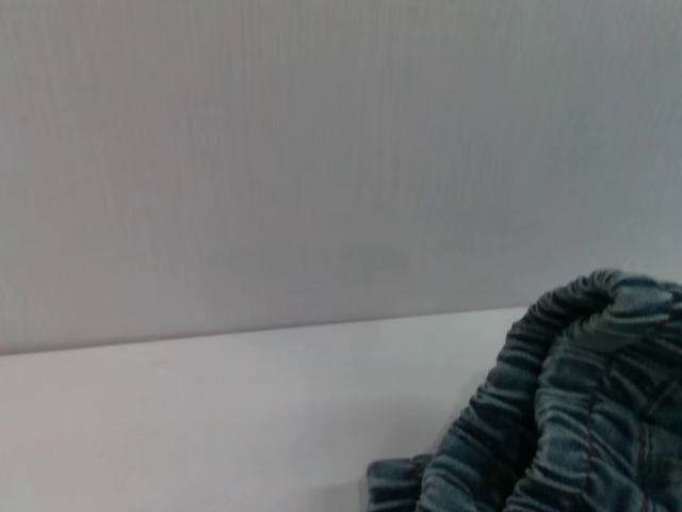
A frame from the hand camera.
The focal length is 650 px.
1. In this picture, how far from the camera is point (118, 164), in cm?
approx. 28.0 cm
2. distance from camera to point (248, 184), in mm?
approx. 296 mm
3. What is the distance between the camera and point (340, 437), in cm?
approx. 29.8 cm
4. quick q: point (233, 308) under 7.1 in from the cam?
no
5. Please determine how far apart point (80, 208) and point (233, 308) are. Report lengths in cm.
approx. 9.4 cm
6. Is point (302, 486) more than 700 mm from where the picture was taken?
no
